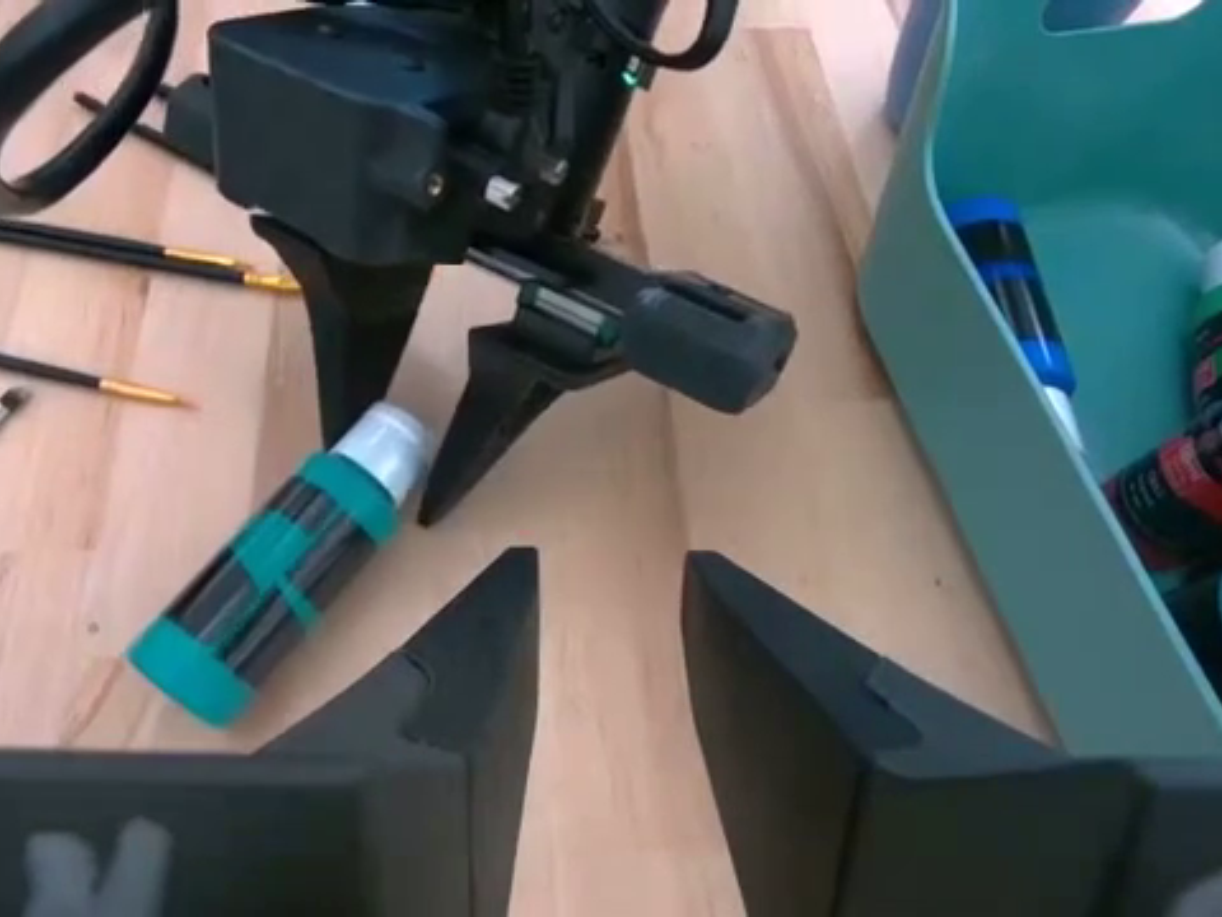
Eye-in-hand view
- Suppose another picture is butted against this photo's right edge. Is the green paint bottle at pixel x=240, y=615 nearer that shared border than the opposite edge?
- no
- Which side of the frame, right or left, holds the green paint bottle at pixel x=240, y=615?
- left
